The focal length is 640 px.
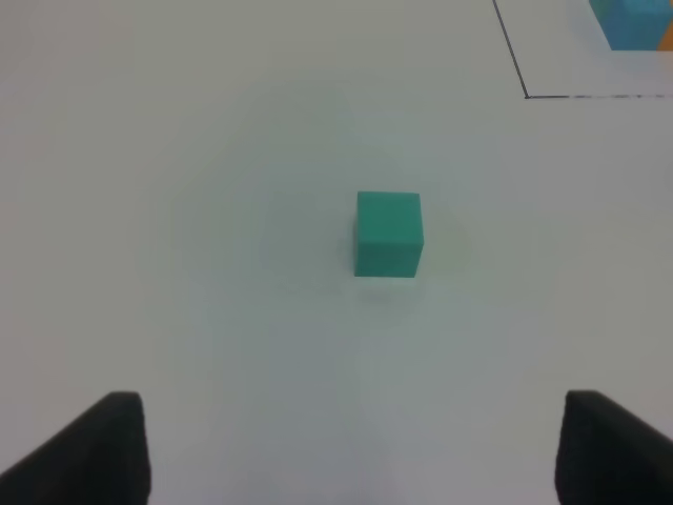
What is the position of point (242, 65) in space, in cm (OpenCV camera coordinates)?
(-7.5, -14.9, 52.0)

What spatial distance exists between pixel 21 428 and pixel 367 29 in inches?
15.76

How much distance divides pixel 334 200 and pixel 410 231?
8.2 cm

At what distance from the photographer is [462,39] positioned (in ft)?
1.782

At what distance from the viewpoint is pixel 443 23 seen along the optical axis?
55.5cm

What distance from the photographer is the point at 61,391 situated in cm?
35.5

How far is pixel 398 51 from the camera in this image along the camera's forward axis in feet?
1.750

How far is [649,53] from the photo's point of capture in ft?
1.762

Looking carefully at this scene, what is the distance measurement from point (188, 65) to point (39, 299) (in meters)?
0.228

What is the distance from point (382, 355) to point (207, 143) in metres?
0.208

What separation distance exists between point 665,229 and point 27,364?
40.6 cm

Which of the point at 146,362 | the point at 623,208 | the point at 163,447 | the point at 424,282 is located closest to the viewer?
the point at 163,447

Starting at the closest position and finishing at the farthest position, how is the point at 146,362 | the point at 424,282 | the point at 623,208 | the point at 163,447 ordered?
the point at 163,447 < the point at 146,362 < the point at 424,282 < the point at 623,208

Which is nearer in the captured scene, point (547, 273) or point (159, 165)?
point (547, 273)

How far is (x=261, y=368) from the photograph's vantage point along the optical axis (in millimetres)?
366

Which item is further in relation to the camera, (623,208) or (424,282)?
(623,208)

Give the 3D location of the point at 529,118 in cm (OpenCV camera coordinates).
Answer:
(14.8, -10.0, 49.0)

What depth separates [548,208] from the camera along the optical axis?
0.439 m

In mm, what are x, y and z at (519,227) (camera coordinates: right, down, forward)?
(124, -14, 430)

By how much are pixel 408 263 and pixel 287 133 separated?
0.152 metres

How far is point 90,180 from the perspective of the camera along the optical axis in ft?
1.469

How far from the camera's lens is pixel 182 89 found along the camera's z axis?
50.2 cm
